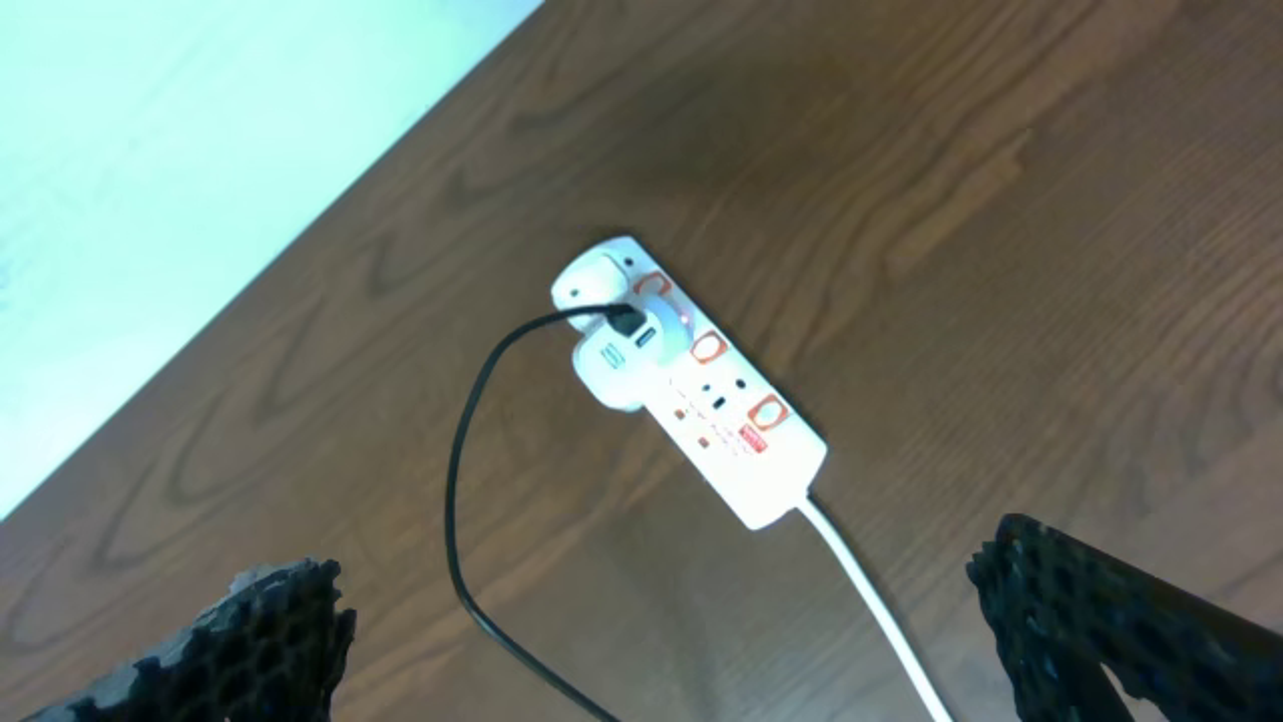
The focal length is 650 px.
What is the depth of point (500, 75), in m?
0.522
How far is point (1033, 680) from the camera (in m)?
0.082
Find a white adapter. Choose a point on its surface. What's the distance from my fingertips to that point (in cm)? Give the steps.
Where the fingertips would meet: at (634, 597), depth ≈ 9.5 cm
White adapter: at (662, 362), depth ≈ 37.8 cm
Forward = object depth - fingertip depth = 37.8 - 9.5 = 28.3 cm
Right of the fingertips ≈ 1.6 cm
Down from the fingertips ≈ -3.3 cm
Straight-line distance = √(forward² + right² + down²) = √(28.3² + 1.6² + (-3.3)²) = 28.5 cm
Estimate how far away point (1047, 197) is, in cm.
39.0
